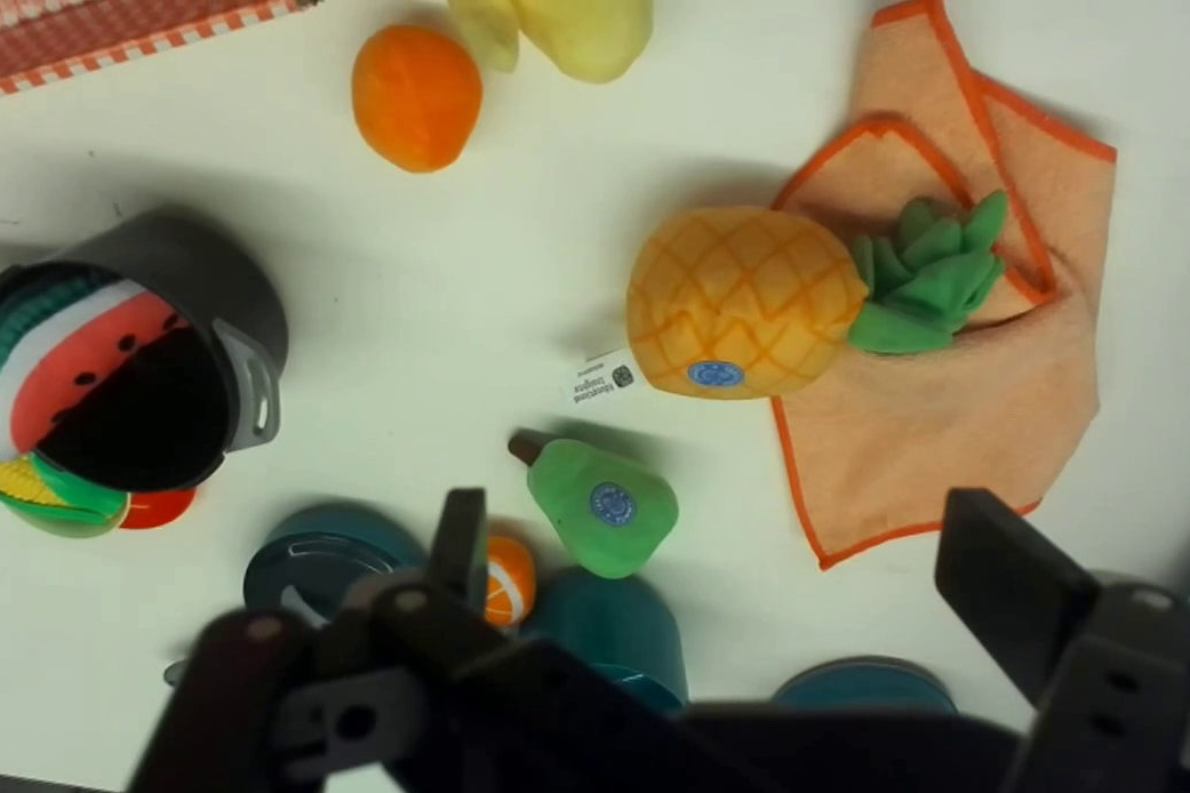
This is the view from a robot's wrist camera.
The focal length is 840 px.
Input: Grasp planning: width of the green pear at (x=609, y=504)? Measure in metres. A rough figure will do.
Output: 0.05 m.
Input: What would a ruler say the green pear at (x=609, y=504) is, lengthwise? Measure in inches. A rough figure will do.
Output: 4 in.
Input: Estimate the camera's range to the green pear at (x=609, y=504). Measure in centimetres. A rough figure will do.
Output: 43 cm.
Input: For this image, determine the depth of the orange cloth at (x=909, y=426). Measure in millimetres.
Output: 434 mm.
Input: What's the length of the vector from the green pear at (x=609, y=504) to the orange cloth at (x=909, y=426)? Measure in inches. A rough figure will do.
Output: 6 in.
